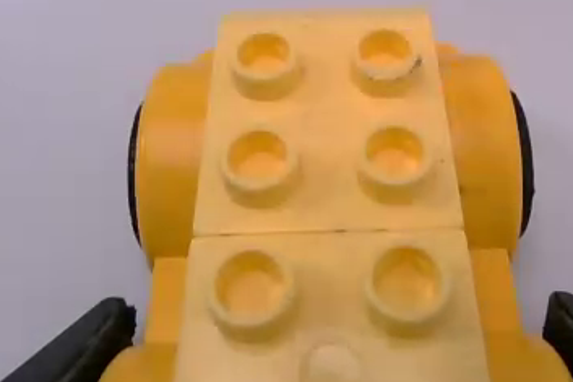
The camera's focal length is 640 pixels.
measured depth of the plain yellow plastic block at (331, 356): 6.5 centimetres
